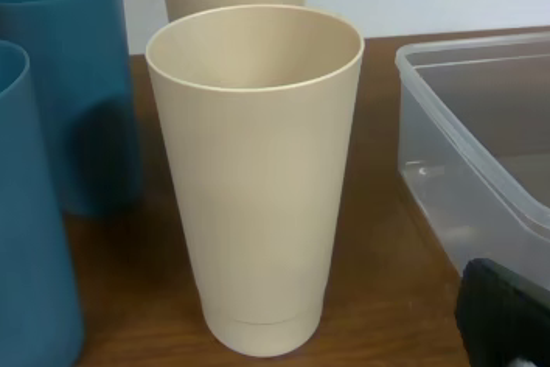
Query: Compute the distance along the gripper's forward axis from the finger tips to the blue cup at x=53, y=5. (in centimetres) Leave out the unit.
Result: 20.8
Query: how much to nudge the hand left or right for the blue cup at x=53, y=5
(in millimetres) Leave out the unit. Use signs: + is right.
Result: -94
